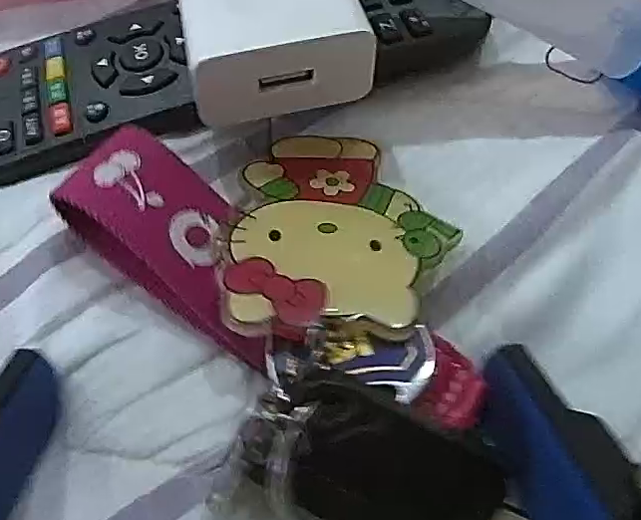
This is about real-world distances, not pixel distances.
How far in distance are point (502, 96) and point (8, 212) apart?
0.419ft

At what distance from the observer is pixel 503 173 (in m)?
0.14

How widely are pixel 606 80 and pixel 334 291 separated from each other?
0.362 feet

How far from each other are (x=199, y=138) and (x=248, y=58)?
30 millimetres

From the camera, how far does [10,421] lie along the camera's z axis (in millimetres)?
88

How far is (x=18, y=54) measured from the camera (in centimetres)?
14.7

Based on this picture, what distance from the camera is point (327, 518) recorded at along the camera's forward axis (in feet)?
0.30

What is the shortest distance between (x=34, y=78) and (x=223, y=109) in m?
0.06

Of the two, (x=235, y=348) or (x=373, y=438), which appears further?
(x=235, y=348)

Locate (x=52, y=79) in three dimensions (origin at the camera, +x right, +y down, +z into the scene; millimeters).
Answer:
(-68, -45, 141)

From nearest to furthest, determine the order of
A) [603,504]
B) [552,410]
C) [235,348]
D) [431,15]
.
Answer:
[603,504] → [552,410] → [235,348] → [431,15]

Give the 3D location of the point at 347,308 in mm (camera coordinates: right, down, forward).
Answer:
(5, 9, 109)

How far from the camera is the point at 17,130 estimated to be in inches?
5.35

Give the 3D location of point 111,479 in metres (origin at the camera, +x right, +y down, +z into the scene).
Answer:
(-0.036, 0.040, 0.099)

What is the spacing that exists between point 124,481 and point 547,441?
0.231 feet

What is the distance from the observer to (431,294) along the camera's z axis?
12.3cm

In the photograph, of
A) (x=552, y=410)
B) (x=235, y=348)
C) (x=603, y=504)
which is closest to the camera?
(x=603, y=504)

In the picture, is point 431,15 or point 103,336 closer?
point 103,336

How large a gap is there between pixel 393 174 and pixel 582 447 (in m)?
0.08

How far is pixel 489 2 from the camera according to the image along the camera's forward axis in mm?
134

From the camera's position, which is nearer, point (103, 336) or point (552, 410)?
point (552, 410)

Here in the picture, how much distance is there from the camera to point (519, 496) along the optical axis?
0.317 ft

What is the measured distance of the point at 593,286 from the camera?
12.4 cm
